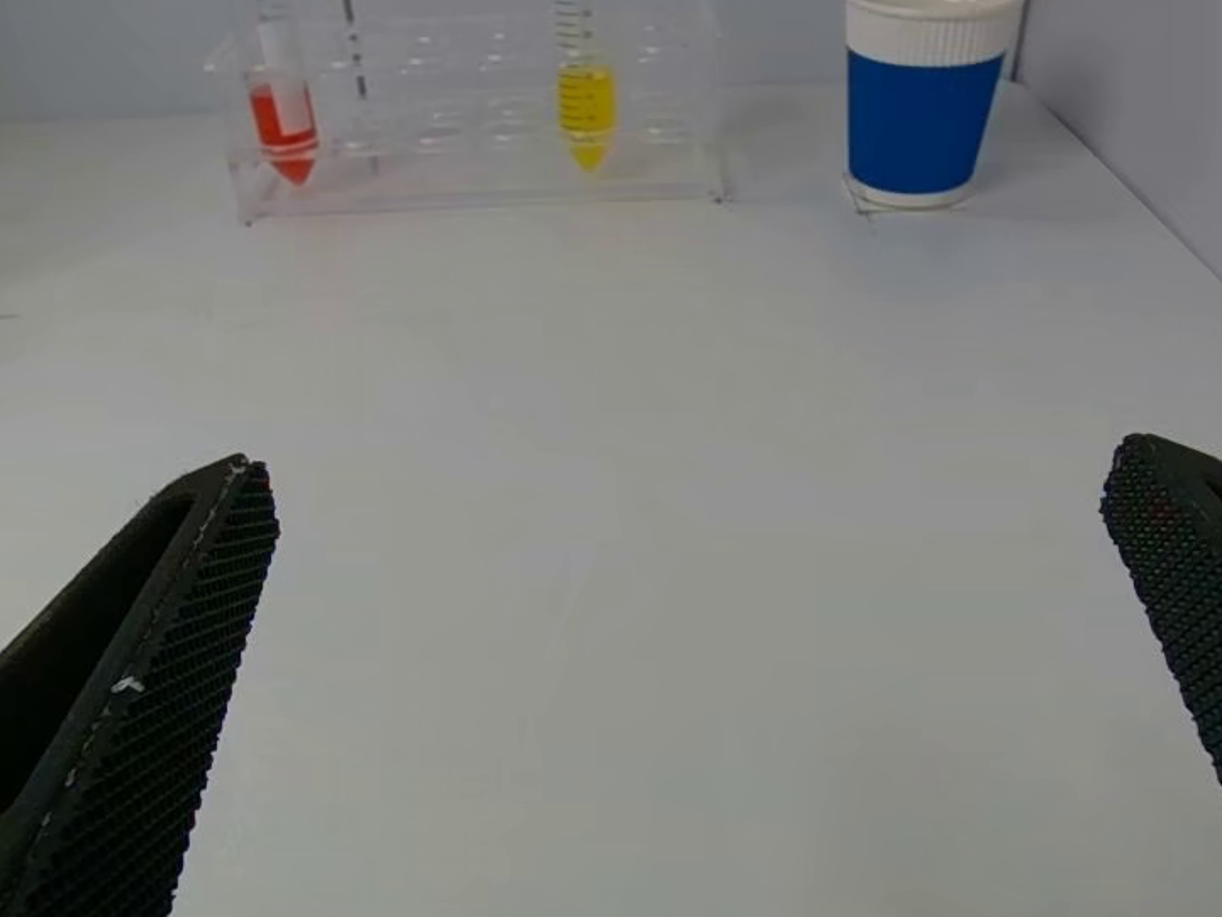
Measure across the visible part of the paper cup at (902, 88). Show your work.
True size ≈ 6.3 cm
Opposite edges: (848, 88), (995, 88)
Size in pixels = 995 - 848 = 147 px
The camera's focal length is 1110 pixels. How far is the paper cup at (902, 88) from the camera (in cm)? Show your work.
Distance = focal length × true size / size in pixels = 1110 × 6.3 / 147 = 47.6 cm
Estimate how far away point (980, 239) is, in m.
0.491
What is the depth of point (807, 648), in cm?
29.8
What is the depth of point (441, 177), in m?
0.542
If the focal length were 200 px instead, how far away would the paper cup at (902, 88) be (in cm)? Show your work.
Distance = focal length × true size / size in pixels = 200 × 6.3 / 147 = 8.6 cm
